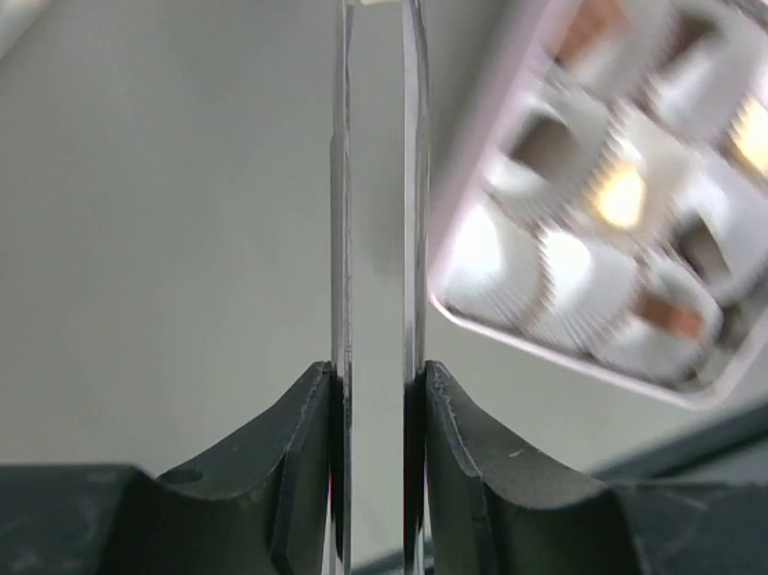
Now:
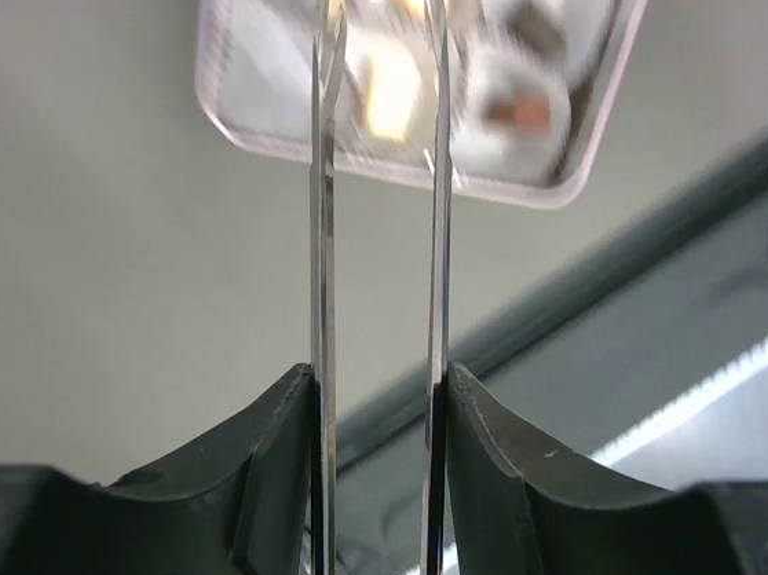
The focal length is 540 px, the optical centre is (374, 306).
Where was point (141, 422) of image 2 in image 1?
hidden
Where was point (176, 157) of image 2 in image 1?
[368, 300]
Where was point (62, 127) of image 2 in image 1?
[281, 262]
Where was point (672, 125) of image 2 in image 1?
out of view
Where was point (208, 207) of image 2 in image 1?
[382, 343]
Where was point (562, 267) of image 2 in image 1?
[667, 437]
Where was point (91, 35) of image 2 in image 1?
[329, 194]
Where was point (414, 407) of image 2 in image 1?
hidden
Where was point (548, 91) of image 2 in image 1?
[703, 304]
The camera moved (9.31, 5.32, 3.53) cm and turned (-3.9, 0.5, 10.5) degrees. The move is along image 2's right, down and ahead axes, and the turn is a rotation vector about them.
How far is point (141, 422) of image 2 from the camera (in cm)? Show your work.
In image 1: hidden, so can't triangulate
Depth by eye: about 33.3 cm
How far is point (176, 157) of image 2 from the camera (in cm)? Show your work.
In image 1: (368, 300)
Lens distortion: small
Corrected for the turn = (368, 300) rotated by (3.9, -0.5, -10.5) degrees = (359, 265)
Shift in x = 359 - 176 = 183 px
Pixels from centre = 359 - 374 = -15 px
Depth = (focal length * move right - pixels from centre * move ahead) / shift = (540 * 9.31 - (-15) * 3.53) / 183 = (5027.4 - (-52.95)) / 183 = 5080.35 / 183 = 27.8 cm
